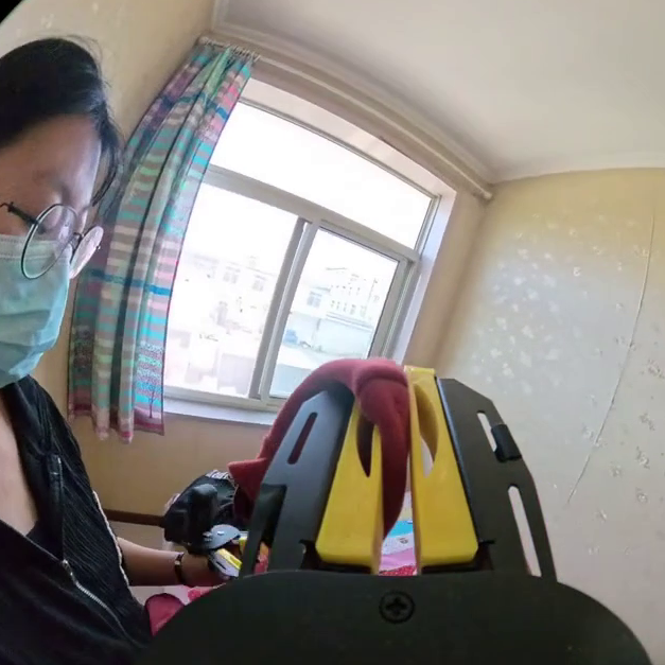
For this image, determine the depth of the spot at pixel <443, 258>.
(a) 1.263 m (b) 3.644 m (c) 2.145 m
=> (c)
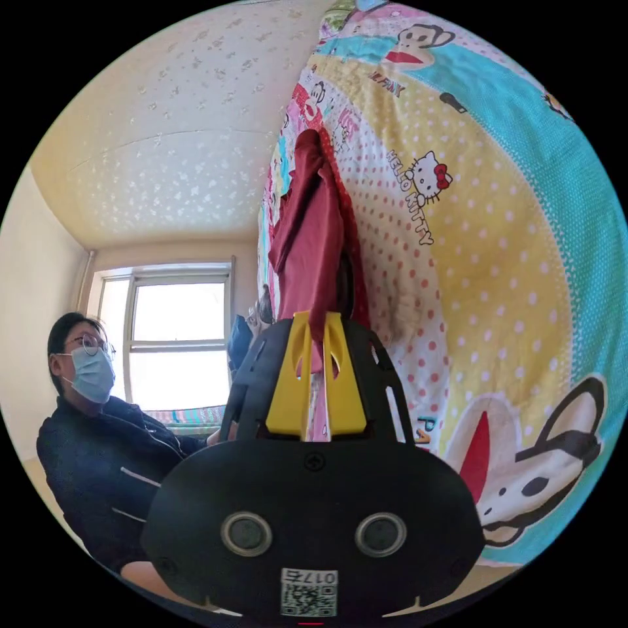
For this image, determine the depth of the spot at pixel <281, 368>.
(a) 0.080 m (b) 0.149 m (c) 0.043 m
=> (a)
